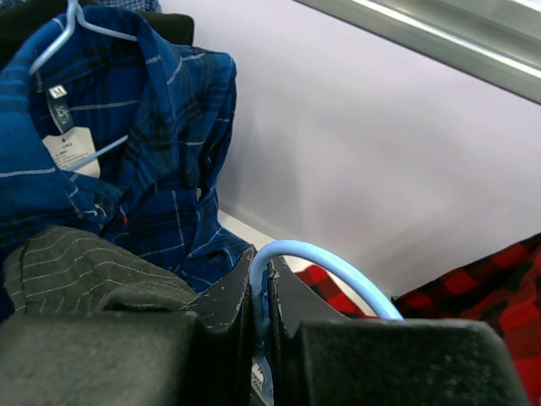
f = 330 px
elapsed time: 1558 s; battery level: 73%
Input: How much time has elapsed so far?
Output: 1558 seconds have elapsed.
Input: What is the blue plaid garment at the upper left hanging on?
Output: A light blue hanger.
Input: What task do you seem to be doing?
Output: You seem to be handling clothes on hangers, gripping a light blue hanger.
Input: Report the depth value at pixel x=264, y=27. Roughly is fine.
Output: About 0.48m.
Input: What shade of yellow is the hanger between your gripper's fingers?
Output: It's light blue, not yellow.
